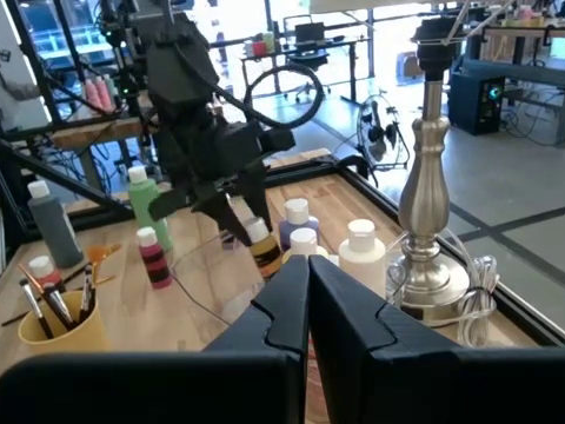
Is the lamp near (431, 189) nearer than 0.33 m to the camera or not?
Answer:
No.
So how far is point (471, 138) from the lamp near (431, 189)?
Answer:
Around 3.22 m.
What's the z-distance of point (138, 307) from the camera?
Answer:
Around 0.58 m.
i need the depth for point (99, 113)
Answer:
Around 1.74 m.
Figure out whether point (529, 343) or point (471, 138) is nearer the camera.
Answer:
Point (529, 343).
